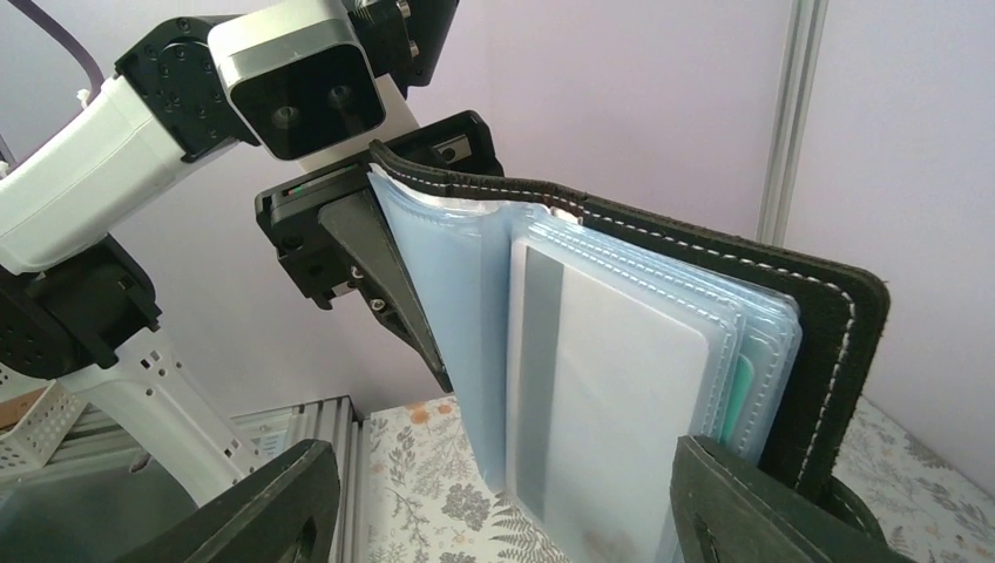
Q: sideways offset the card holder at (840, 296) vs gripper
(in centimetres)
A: Should be 5.3 cm right.
